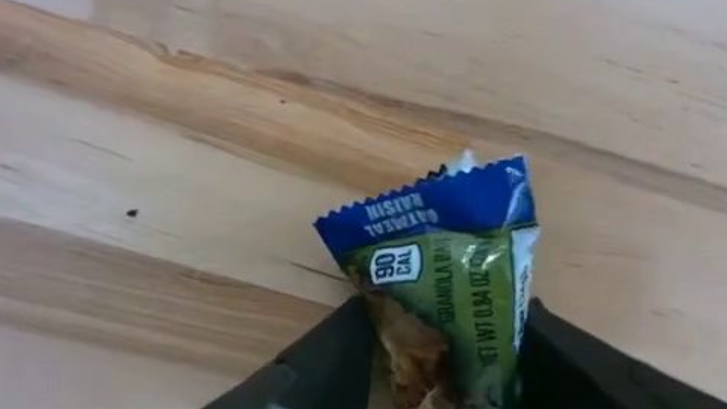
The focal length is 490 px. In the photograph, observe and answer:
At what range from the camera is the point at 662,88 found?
0.104 metres

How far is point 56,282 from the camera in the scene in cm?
10.9

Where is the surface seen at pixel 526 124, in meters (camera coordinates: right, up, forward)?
(0.035, 0.017, 0.105)

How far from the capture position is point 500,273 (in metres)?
0.080

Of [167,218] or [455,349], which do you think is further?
[167,218]

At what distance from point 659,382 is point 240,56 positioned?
0.313ft

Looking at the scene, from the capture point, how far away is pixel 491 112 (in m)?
0.105

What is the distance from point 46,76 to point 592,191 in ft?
0.388

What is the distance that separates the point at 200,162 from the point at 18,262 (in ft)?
0.148

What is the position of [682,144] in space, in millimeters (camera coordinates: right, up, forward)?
(71, 13, 105)

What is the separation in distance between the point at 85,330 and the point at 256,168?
5.2 centimetres

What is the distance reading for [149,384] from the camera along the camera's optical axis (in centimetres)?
11.1

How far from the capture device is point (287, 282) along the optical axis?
109 millimetres

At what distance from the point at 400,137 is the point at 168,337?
68 millimetres

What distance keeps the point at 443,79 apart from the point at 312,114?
0.094 feet

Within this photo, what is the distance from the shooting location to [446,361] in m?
0.086

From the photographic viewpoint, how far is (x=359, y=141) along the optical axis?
0.106 m

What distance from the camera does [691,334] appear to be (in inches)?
4.31

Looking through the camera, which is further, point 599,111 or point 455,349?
point 599,111

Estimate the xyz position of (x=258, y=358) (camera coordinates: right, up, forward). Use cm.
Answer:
(-2.4, -3.5, 11.0)
